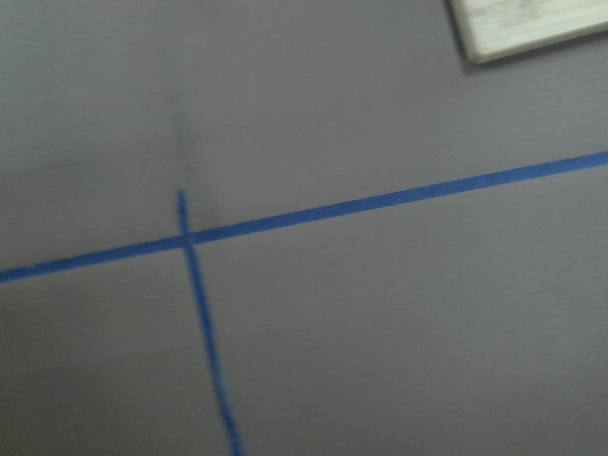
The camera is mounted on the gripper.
viewer distance to the spot at pixel [141, 104] ... 13.8 in
viewer distance to the spot at pixel [206, 415] ... 13.9 in
measured depth of the spot at pixel [211, 299] ... 13.8 in
Euclidean the spot at pixel [469, 95]–the spot at pixel [206, 415] ... 12.7 in
the spot at pixel [511, 156] range from camera ... 13.1 in
